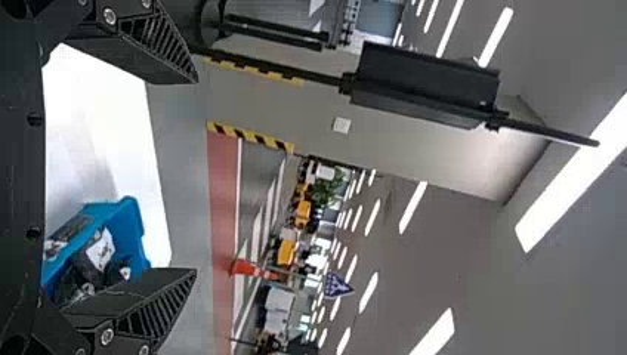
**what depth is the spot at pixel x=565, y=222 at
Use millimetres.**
~2009 mm.

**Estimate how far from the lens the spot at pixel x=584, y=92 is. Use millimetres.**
~2205 mm.

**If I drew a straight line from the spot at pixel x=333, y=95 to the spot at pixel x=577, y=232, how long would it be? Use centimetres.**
~182.0 cm.

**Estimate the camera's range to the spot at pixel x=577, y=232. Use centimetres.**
~190.5 cm.

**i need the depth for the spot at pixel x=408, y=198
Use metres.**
~5.293 m.

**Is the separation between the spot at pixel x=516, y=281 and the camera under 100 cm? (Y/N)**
N.

